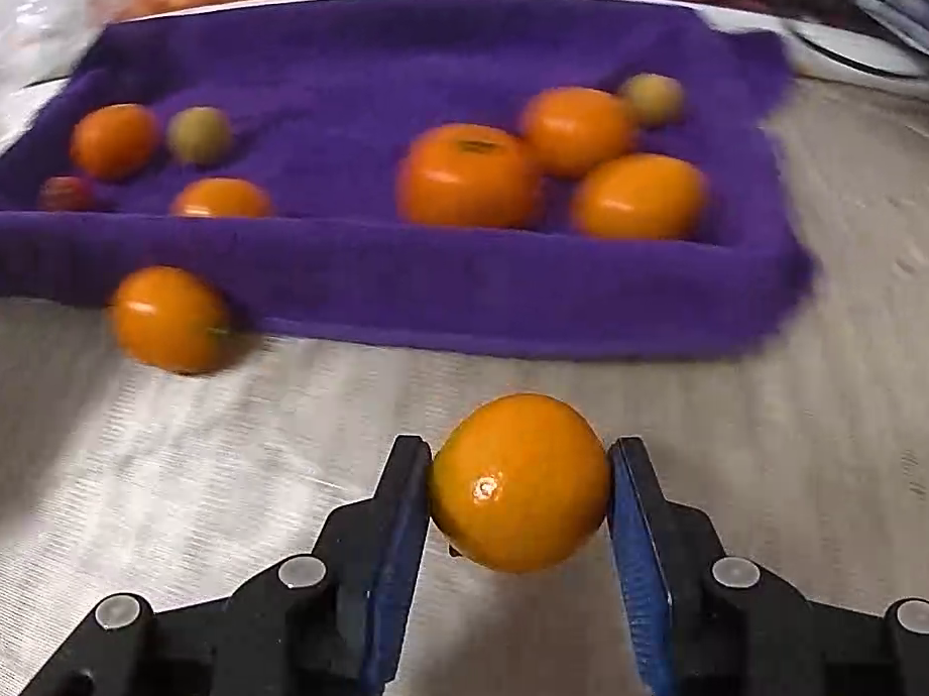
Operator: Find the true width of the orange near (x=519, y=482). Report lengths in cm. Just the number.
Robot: 3.3
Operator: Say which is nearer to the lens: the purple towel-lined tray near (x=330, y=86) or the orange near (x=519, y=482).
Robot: orange
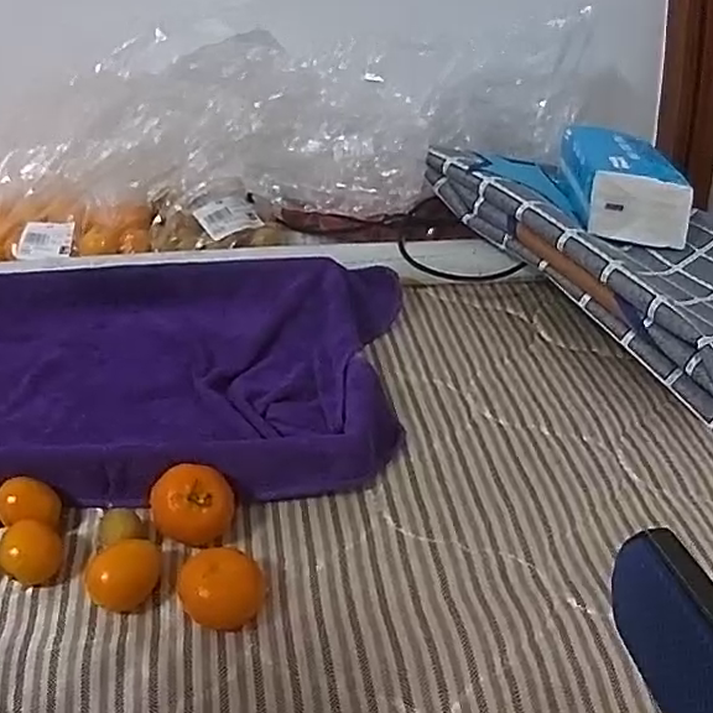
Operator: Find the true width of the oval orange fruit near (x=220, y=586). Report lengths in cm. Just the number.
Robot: 4.1
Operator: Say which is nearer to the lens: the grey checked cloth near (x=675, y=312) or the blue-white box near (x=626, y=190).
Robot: grey checked cloth
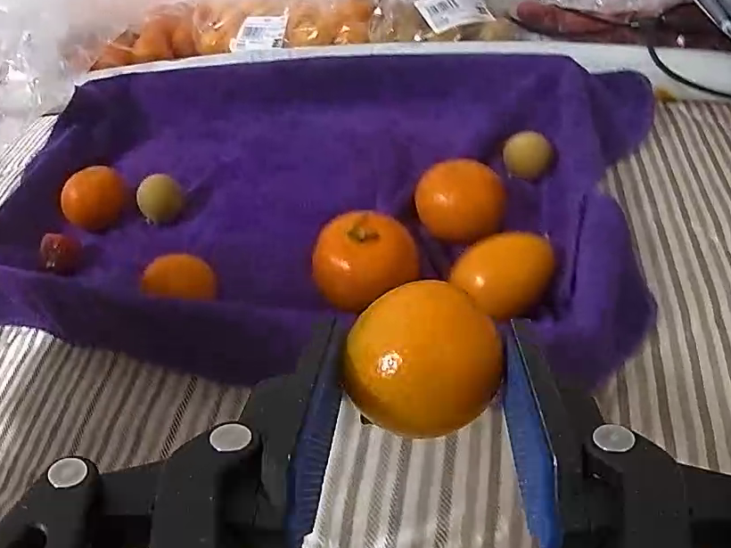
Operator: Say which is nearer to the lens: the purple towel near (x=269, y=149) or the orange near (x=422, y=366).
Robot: orange
